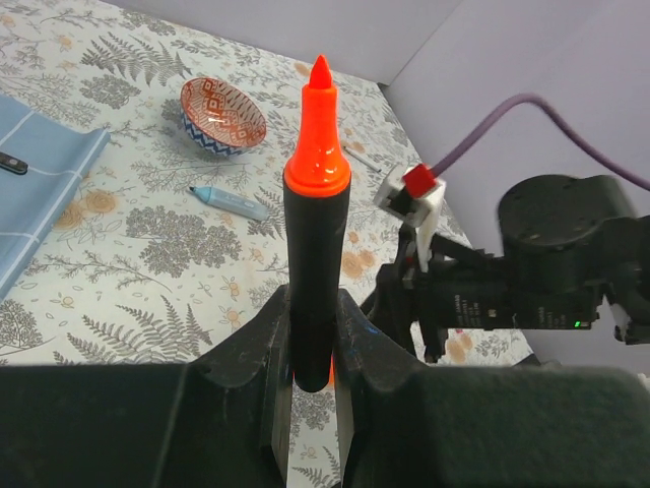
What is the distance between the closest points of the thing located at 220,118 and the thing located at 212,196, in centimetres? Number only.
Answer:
4.2
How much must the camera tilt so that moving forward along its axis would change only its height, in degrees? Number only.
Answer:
49
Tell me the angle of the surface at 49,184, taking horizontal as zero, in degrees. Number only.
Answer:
31
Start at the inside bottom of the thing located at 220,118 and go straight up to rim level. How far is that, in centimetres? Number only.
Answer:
4.3
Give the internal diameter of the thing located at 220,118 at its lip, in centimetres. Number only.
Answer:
11.0
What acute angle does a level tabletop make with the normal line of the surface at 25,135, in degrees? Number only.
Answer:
90
